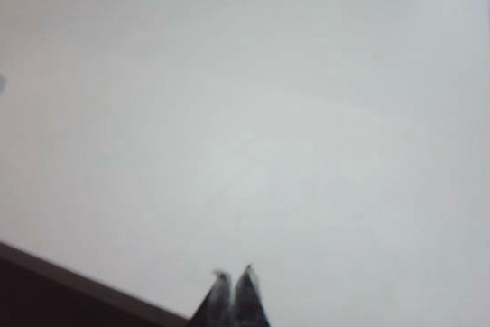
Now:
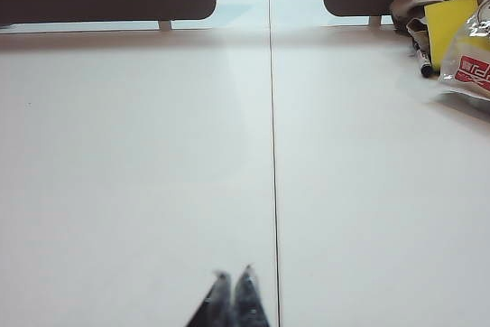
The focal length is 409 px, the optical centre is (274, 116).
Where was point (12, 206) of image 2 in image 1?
[236, 95]
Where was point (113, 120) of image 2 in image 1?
[319, 34]
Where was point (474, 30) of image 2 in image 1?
out of view
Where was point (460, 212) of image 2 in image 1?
out of view
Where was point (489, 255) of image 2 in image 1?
out of view
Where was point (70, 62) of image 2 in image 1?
out of view
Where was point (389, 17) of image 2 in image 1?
out of view
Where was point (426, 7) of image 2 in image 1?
out of view
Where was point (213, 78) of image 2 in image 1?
[419, 9]
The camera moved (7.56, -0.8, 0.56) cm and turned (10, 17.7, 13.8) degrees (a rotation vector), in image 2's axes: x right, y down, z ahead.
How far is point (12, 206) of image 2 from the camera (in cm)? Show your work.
Match in image 1: (236, 95)
Lens distortion: small
With the camera's turn undone = (236, 95) rotated by (-10, -17.7, -13.8) degrees = (105, 195)
Shift in x = 105 − 12 = 93 px
Pixels from centre = 105 − 274 = -169 px
Depth = (focal length × move right − pixels from centre × move ahead) / shift = (409 × 7.56 − (-169) × 0.56) / 93 = (3092.04 − (-94.64)) / 93 = 3186.68 / 93 = 34.3 cm
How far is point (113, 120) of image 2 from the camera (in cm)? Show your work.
Match in image 1: (319, 34)
Lens distortion: small
With the camera's turn undone = (319, 34) rotated by (-10, -17.7, -13.8) degrees = (180, 112)
Shift in x = 180 − 113 = 67 px
Pixels from centre = 180 − 274 = -94 px
Depth = (focal length × move right − pixels from centre × move ahead) / shift = (409 × 7.56 − (-94) × 0.56) / 67 = (3092.04 − (-52.64)) / 67 = 3144.68 / 67 = 46.9 cm
